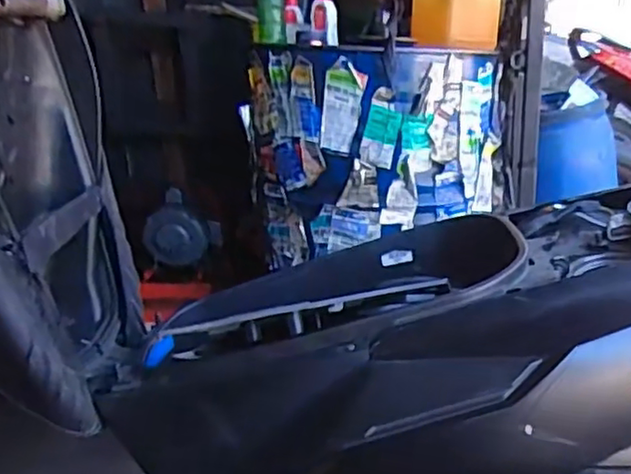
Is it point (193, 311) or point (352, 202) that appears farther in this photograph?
point (352, 202)

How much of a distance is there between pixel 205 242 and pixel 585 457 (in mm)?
1304

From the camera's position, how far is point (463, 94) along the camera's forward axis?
1.27 m

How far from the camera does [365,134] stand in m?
1.26

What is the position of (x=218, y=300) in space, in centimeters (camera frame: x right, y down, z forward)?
(-9.0, 6.6, 65.2)

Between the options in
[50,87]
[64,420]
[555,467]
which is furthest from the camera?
[50,87]

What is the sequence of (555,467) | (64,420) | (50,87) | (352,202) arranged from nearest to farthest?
(555,467)
(64,420)
(50,87)
(352,202)

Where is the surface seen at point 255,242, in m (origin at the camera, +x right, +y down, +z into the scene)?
(-0.129, 0.019, 1.586)

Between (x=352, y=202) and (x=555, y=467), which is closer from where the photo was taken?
(x=555, y=467)

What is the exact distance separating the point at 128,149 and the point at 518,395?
1.57 metres

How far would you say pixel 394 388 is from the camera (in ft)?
1.40

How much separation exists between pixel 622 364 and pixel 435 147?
0.91 m

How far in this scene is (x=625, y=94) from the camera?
2.31 meters

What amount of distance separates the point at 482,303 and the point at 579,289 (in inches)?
2.97

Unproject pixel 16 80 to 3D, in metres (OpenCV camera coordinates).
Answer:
(-0.238, -0.126, 0.597)

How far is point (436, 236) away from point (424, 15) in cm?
74.4

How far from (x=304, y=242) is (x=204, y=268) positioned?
1.245ft

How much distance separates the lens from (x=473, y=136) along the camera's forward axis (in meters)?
1.31

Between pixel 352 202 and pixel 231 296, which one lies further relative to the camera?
pixel 352 202

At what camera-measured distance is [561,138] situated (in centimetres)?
185.8

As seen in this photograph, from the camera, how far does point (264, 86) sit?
4.419ft

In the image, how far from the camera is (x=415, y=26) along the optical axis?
1.29 metres

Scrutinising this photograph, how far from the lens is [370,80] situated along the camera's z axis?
122.8 cm
